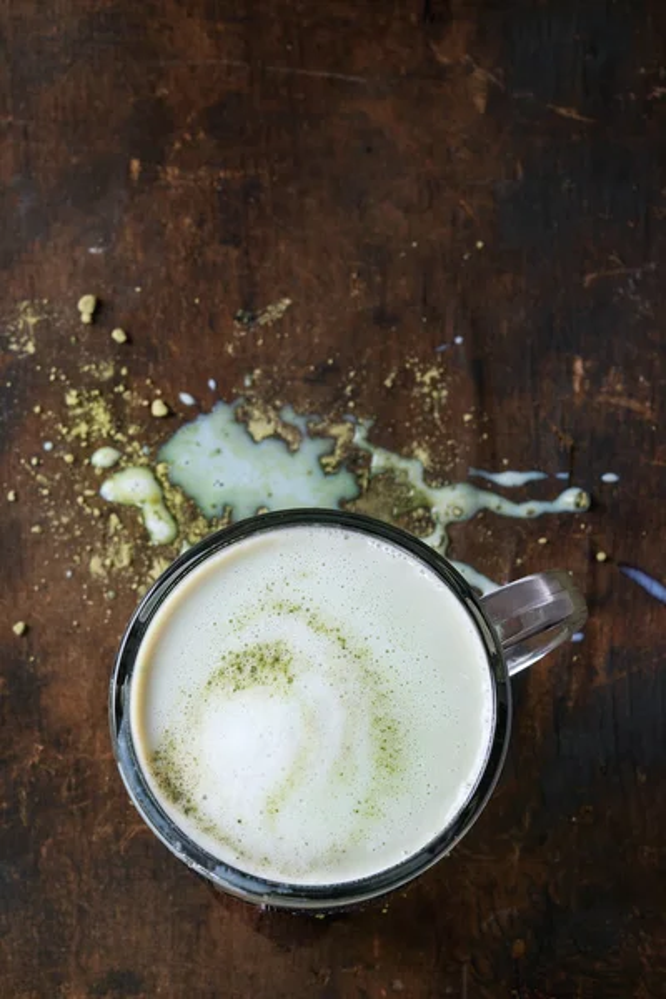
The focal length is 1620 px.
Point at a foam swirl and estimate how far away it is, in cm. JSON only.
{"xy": [287, 741], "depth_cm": 35.7}
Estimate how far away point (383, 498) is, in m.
0.422
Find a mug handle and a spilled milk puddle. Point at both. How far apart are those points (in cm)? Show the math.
Mug handle: at (535, 616), depth ≈ 37.2 cm
Spilled milk puddle: at (310, 475), depth ≈ 42.3 cm
Offset in the image plane ≈ 6.2 cm
Depth offset = 42.3 − 37.2 = 5.1 cm
Total distance = √(offset in the image plane² + depth offset²) = √(6.2² + 5.1²) = 8.0 cm
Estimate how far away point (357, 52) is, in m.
0.429
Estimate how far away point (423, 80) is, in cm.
42.9
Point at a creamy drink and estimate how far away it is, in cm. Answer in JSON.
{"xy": [313, 705], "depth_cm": 36.0}
